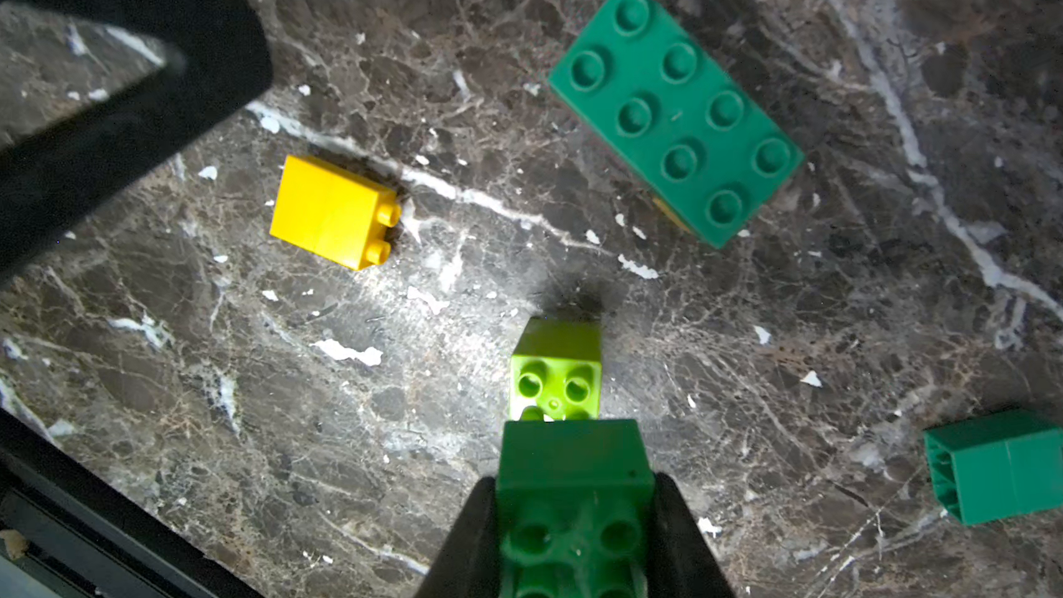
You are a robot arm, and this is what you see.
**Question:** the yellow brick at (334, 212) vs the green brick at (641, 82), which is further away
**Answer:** The yellow brick is farther.

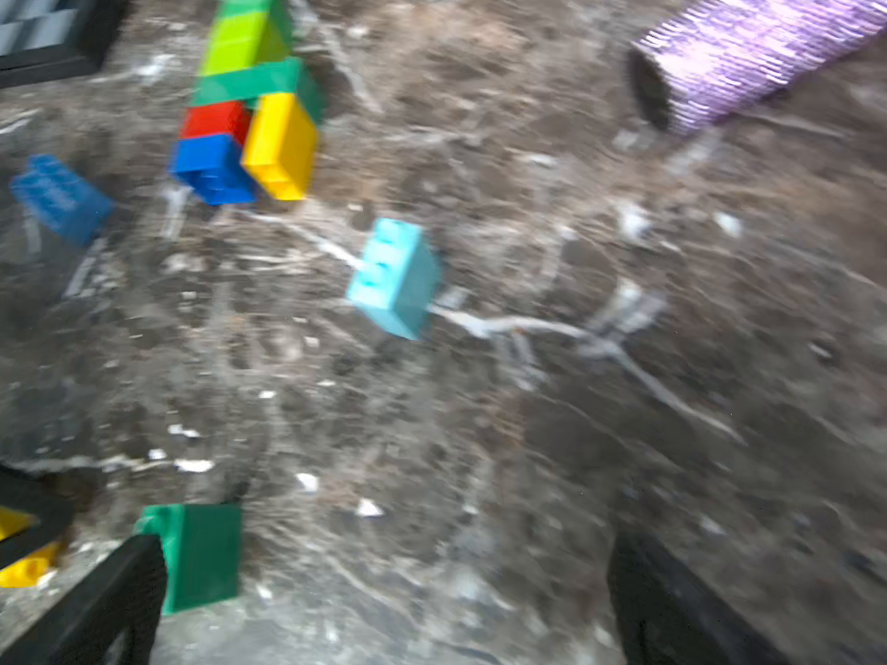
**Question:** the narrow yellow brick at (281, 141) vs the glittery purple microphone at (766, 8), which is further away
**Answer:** The narrow yellow brick is farther.

